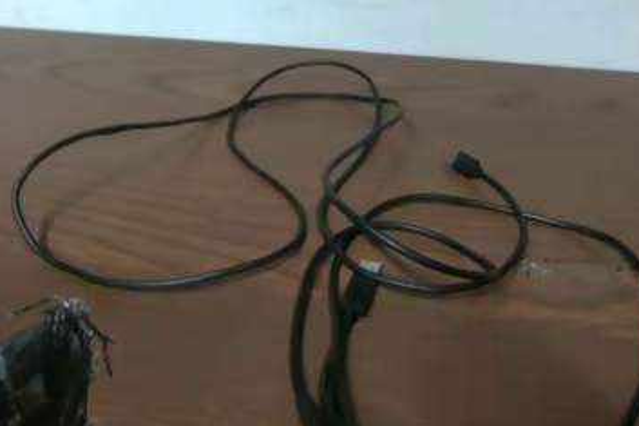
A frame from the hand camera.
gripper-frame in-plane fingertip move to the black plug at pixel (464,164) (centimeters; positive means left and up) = (-6.8, -11.8)
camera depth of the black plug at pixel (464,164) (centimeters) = 42.8
